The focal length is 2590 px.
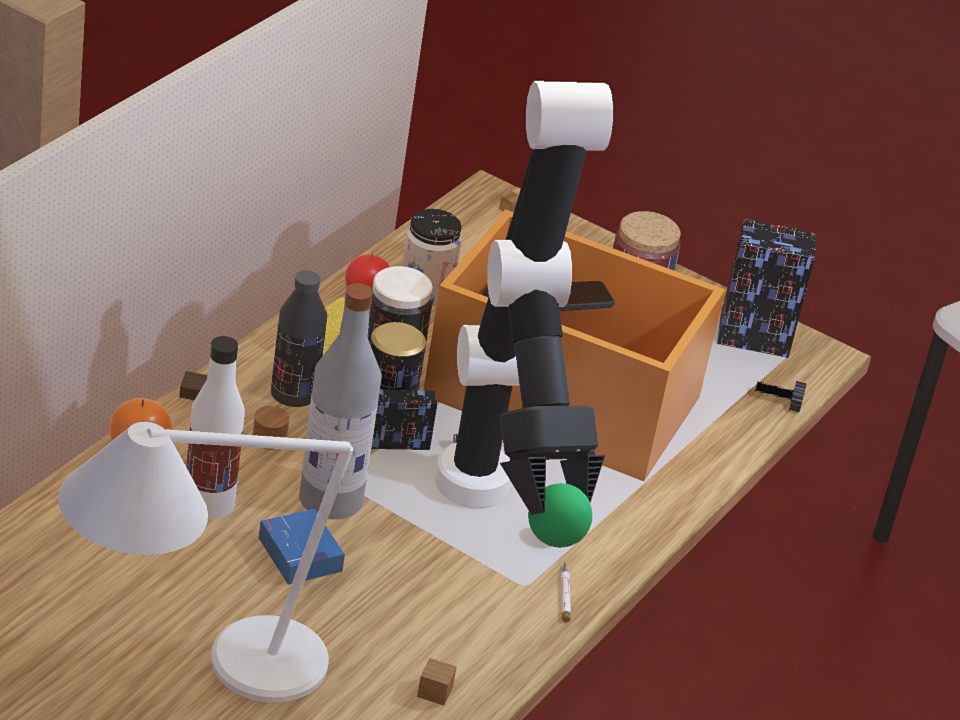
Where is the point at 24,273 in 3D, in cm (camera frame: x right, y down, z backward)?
(-53.2, -10.1, -302.1)

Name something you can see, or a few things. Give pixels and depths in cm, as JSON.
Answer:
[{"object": "cylinder", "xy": [271, 422], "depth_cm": 308.5}]

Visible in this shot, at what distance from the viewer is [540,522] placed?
265.3 cm

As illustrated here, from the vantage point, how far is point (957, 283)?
5.004 meters

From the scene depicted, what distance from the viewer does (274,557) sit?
293.2 cm

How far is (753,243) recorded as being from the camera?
10.842 feet

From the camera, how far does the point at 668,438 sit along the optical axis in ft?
10.488

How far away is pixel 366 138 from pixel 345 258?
0.199m

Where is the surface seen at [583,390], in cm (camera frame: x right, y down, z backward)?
(12.5, 3.7, -311.2)

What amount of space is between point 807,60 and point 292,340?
2.758 m

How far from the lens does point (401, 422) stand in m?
3.104

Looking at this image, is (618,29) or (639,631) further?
(618,29)

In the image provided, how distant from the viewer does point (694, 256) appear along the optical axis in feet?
16.249

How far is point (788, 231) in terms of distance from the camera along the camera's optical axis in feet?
10.954

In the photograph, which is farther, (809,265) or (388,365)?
(809,265)

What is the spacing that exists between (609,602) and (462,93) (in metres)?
2.501

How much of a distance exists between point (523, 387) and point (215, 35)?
2836mm

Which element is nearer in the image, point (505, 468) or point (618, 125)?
point (505, 468)
